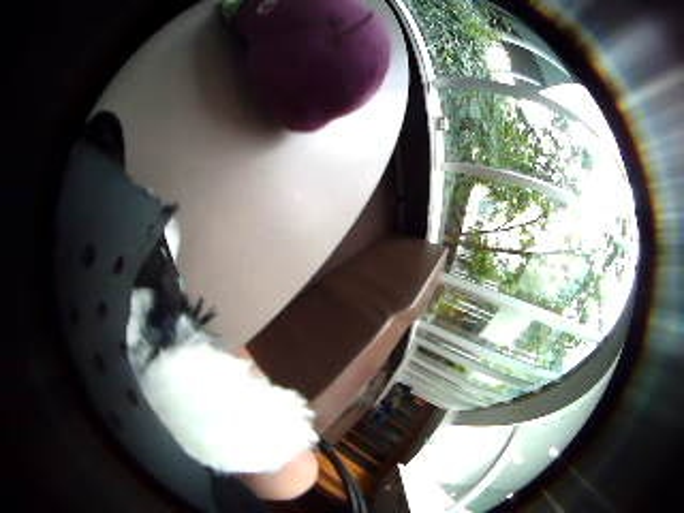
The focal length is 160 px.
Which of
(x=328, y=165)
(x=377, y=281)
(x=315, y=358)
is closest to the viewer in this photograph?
(x=328, y=165)

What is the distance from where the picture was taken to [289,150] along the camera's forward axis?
0.11 m

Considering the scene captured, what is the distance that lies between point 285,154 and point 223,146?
0.05 m

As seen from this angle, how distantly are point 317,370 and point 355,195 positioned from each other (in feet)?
1.71

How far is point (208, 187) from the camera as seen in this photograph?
0.256ft

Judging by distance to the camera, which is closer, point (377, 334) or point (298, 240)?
point (298, 240)

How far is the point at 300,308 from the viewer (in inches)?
25.98

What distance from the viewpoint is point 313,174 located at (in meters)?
0.13

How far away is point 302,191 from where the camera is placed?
132 millimetres

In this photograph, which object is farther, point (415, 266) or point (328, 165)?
point (415, 266)

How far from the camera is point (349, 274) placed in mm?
837

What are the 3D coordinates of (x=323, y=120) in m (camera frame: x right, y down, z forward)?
(-0.014, -0.077, 0.082)

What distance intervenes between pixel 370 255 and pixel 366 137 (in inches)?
32.86

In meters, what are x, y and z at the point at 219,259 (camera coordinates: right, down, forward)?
(-0.091, 0.009, 0.096)

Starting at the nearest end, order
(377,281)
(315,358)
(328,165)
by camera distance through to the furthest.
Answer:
1. (328,165)
2. (315,358)
3. (377,281)

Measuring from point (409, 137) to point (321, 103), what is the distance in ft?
3.35

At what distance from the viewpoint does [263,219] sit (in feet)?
0.38

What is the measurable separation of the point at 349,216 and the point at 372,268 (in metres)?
0.71

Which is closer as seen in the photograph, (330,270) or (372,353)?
(372,353)

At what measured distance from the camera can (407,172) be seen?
3.169 ft

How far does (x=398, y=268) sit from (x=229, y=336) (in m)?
0.83

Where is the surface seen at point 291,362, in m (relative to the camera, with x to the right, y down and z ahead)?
(-0.183, 0.383, 0.445)

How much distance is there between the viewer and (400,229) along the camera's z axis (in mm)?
1267
